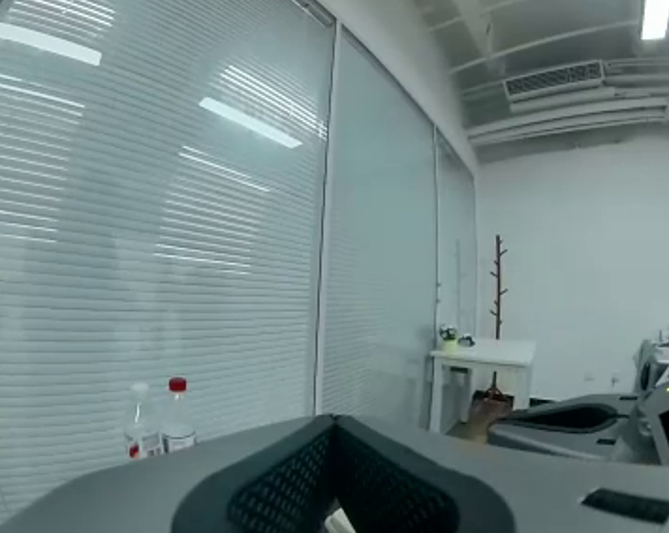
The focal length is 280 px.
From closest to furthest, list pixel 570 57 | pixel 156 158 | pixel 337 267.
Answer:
pixel 156 158
pixel 337 267
pixel 570 57

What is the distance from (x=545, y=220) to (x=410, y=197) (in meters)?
1.89

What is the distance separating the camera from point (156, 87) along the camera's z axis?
57.0 centimetres

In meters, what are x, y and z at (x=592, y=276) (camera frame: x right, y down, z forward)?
(2.426, 0.093, 2.101)

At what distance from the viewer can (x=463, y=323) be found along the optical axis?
7.230 ft

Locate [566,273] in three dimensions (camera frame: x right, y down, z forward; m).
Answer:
(2.203, 0.059, 2.237)

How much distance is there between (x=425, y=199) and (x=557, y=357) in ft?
6.77

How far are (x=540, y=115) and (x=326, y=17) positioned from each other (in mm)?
2243

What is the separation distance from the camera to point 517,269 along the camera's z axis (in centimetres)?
247.8

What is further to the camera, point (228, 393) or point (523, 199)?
point (523, 199)

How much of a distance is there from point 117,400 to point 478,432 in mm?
2352

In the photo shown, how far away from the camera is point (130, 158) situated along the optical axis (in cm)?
54.4

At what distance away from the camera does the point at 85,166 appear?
1.544 feet

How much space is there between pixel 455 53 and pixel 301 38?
210.4 cm

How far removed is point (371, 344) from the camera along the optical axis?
1194 millimetres

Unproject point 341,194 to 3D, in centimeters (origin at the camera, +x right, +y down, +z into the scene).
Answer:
(2.5, -27.9, 106.9)

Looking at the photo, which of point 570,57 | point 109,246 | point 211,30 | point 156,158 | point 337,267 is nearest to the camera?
point 109,246

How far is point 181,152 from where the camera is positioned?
633mm

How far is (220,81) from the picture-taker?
70.0cm

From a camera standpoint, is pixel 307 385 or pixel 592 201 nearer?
pixel 307 385

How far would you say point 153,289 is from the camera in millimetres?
589

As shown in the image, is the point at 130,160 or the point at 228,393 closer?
the point at 130,160

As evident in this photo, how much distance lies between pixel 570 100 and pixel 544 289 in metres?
1.79
